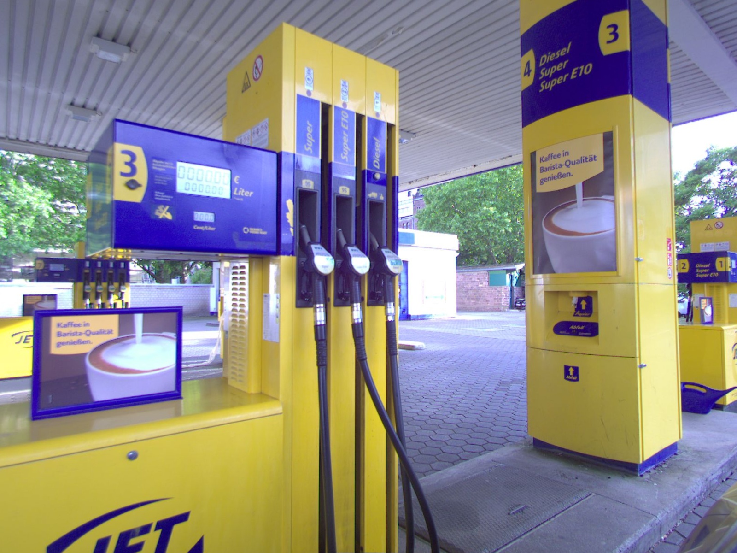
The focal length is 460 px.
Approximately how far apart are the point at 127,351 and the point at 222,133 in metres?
7.25

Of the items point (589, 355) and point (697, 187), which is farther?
point (697, 187)

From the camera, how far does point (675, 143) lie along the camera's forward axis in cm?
374

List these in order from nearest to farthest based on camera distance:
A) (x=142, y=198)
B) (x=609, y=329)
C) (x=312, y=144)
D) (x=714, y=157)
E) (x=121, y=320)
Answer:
(x=142, y=198) → (x=312, y=144) → (x=121, y=320) → (x=609, y=329) → (x=714, y=157)

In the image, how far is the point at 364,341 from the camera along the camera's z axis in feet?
34.7

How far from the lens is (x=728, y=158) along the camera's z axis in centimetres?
2223

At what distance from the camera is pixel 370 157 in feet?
6.48

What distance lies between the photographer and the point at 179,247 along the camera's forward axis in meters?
1.40

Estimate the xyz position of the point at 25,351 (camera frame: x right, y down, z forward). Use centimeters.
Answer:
(-497, 105, 663)

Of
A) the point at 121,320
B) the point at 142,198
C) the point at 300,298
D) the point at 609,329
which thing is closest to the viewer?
the point at 142,198

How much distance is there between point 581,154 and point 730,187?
25.4 meters

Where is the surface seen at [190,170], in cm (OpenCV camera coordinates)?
(-49, -28, 125)

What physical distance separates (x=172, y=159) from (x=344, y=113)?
61 centimetres

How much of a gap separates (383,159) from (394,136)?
26cm

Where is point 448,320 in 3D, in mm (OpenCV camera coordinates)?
(4112, 2144, 23466)

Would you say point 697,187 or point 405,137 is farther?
point 697,187

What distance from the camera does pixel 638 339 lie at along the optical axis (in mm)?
15309

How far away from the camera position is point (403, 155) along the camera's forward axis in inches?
79.4

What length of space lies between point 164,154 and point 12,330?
710 centimetres

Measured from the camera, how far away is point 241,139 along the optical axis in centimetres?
152

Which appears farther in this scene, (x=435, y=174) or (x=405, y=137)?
(x=435, y=174)

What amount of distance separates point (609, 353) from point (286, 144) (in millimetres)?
11739

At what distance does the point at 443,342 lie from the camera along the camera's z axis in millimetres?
12764
